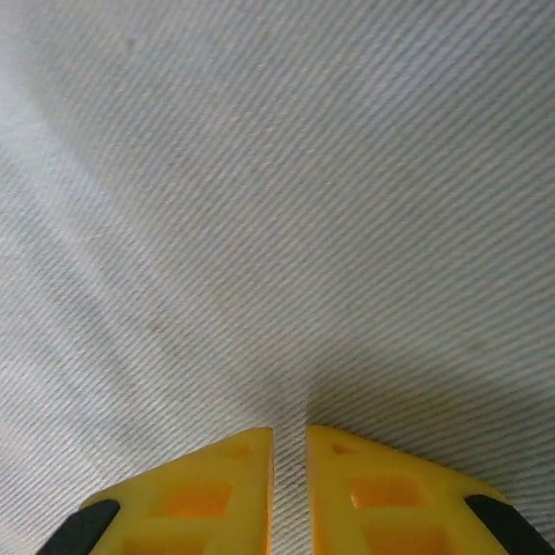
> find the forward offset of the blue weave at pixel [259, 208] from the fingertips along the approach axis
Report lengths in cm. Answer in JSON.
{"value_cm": 0.8}
